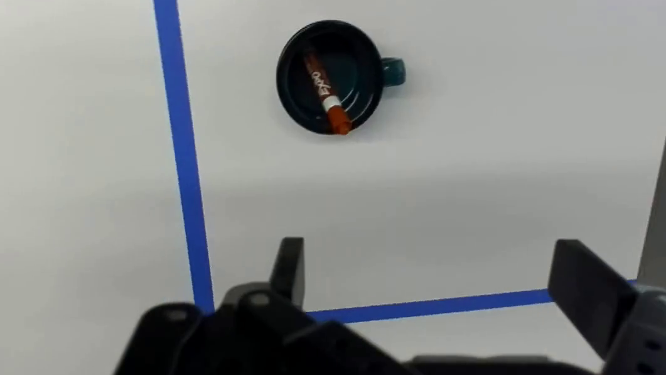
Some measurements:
How far from the camera would you say the spot at pixel (486, 303) is, in millimeters? No need to be exact. Leave out the unit.

651

which is nearer, the spot at pixel (182, 277) or the spot at pixel (423, 369)

spot at pixel (423, 369)

Depth reading at the spot at pixel (438, 19), in millimeters? No need to be exact. Leave out the unit.

521

Checking: how far is the spot at pixel (438, 19) from the spot at pixel (117, 185), in millimeters? No need to be exact. Leave out the unit.

409

How far away does the spot at pixel (159, 247) sit from the point where this was shot, in millimeters? No need to be exact. Leave out the unit.

559

How far does the spot at pixel (56, 346) lie from the point of view of this shot, in millimeters? No need to be exact. Leave out the unit.

579

Tell me how far into the scene the spot at pixel (117, 185) sits, measured from the camera. Answer in millimeters. No need to be exact. Leave out the unit.

529

